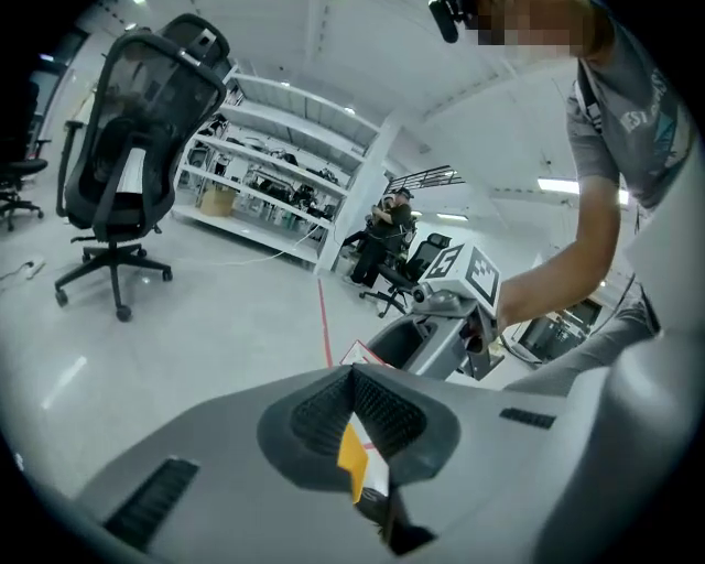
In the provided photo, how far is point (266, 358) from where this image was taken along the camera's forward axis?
0.704 m

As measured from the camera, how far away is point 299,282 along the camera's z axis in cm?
169.9

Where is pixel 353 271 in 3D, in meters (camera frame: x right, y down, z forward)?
(-0.038, -0.180, 2.691)

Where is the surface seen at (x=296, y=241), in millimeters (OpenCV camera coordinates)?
(-895, -625, 2421)

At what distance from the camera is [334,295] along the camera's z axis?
1834mm

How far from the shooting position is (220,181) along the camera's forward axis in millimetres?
1360

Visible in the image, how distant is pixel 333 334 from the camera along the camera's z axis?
46.63 inches

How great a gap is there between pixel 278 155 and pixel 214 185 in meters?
0.822

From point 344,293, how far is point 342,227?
971mm

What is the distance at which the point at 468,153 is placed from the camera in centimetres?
238.9

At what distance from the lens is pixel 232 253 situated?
4.871 ft

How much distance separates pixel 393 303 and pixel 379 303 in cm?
30.9

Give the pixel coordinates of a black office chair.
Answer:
(132, 122)

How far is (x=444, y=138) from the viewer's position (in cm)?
231.8

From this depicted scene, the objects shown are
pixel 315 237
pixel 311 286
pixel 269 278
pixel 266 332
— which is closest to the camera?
pixel 266 332

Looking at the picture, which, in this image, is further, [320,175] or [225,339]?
[320,175]

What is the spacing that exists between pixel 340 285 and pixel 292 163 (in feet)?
5.482

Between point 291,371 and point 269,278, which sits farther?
point 269,278
